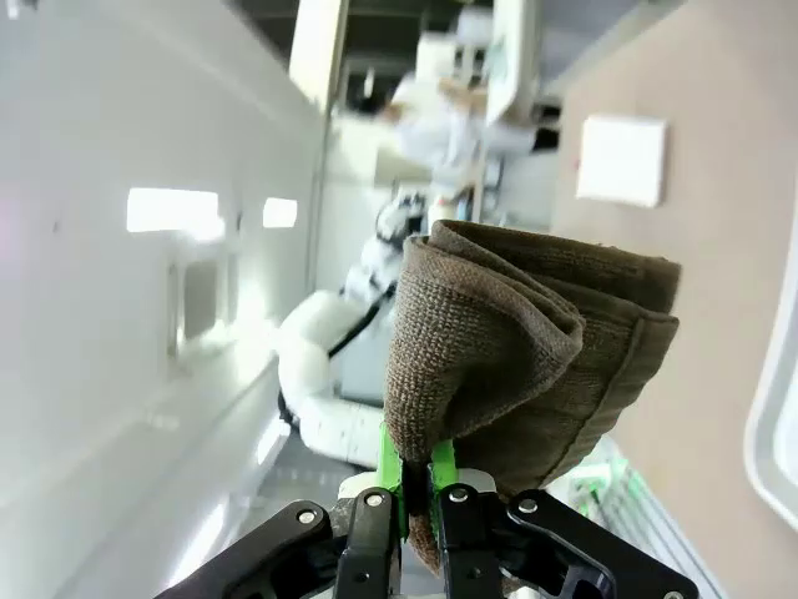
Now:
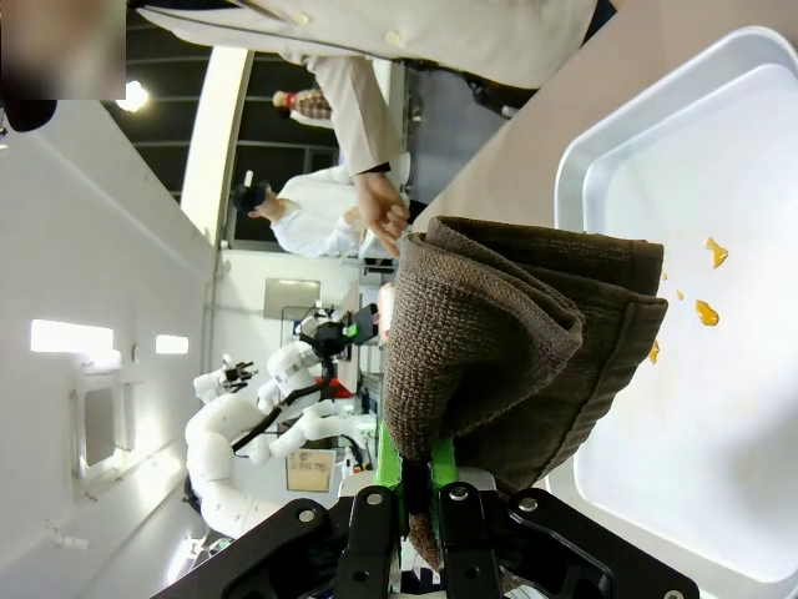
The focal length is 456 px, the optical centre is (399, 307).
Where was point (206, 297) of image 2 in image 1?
[315, 166]
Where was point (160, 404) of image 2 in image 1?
[264, 276]
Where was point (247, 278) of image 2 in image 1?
[358, 147]
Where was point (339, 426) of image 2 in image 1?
hidden
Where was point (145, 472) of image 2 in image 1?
[244, 345]
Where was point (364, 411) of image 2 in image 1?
hidden
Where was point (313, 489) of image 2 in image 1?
hidden
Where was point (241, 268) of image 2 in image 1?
[352, 136]
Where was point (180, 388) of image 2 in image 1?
[285, 260]
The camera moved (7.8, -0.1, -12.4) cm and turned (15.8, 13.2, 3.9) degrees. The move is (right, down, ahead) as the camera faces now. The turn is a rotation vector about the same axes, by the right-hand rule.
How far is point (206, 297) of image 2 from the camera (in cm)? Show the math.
Same point in image 1: (315, 166)
Lens distortion: too large to triangulate
Depth: about 536.7 cm
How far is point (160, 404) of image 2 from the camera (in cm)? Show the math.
Same point in image 1: (264, 276)
Lens distortion: too large to triangulate
Depth: about 381.9 cm
